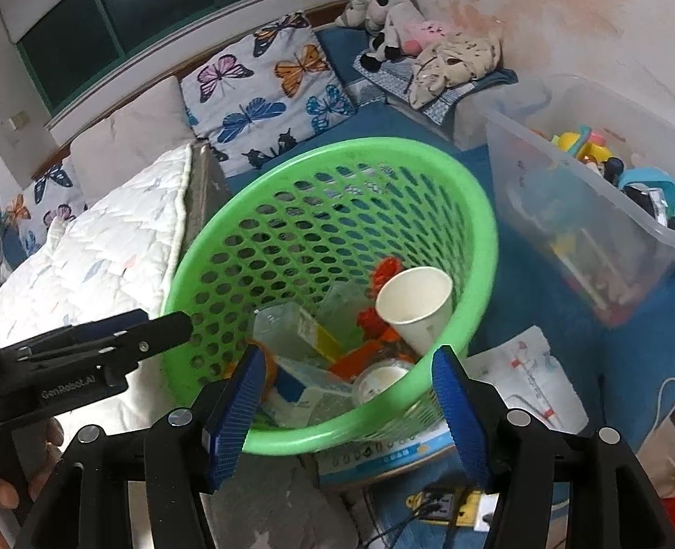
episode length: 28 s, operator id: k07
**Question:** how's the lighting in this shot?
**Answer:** fairly even indoor light

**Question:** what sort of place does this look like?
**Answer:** it looks like a cluttered room in a home, with cushions and soft toys around.

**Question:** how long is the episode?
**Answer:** the episode is 28 s long.

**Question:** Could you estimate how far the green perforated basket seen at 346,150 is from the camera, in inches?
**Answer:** 11.8

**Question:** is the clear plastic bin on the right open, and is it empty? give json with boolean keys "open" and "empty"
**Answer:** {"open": true, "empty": false}

